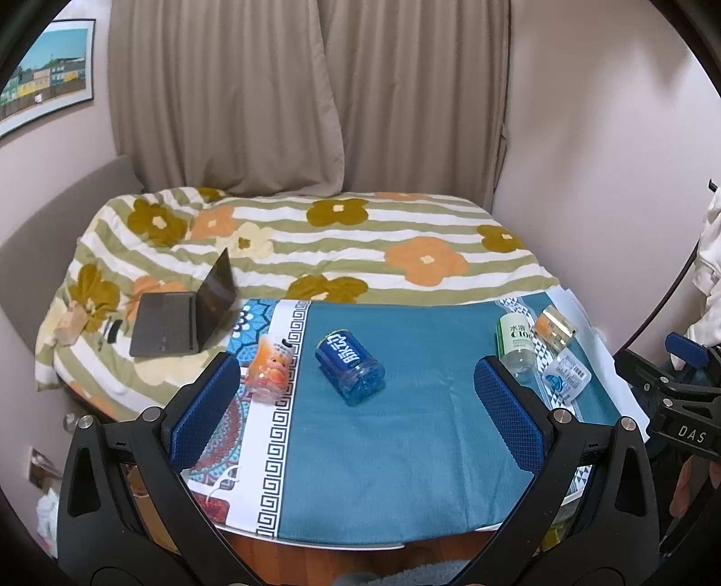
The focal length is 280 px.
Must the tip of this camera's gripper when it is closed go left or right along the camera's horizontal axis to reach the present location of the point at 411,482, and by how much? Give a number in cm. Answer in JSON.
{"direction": "right", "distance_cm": 6.4}

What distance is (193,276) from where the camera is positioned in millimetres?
853

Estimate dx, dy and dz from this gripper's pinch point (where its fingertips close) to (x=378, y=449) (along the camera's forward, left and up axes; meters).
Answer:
(0.172, -0.026, -0.183)

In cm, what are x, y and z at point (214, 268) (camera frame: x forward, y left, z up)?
(80.1, 45.8, 2.8)

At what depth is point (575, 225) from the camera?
0.842 meters

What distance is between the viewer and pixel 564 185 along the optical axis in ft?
2.858

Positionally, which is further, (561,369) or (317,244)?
(317,244)

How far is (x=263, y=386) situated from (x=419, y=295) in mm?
575

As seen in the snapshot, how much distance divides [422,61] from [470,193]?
0.821 meters

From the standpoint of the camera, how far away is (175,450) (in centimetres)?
5.4

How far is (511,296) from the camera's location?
30.09 inches

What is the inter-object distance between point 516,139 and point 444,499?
1.505 metres

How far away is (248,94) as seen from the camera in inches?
40.98

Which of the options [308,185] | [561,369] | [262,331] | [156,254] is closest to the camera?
[561,369]

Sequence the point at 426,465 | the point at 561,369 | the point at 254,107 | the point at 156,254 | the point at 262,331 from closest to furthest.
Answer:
1. the point at 426,465
2. the point at 561,369
3. the point at 262,331
4. the point at 156,254
5. the point at 254,107

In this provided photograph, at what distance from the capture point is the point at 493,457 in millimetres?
278

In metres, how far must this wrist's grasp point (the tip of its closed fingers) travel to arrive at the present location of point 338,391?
0.274

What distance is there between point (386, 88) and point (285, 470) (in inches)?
58.81

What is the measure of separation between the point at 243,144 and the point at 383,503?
150.8cm

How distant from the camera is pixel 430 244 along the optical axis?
1011 mm

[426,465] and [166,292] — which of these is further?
[166,292]

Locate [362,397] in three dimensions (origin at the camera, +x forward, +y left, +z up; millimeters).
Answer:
(364, -6, -168)

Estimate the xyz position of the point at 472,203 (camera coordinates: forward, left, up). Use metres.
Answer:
(1.383, -0.621, 0.404)

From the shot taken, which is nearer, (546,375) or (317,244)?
(546,375)

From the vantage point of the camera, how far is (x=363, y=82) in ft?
3.659

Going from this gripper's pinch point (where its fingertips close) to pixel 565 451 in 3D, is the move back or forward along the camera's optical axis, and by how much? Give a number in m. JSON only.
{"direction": "back", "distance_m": 0.083}

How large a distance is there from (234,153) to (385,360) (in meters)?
1.397
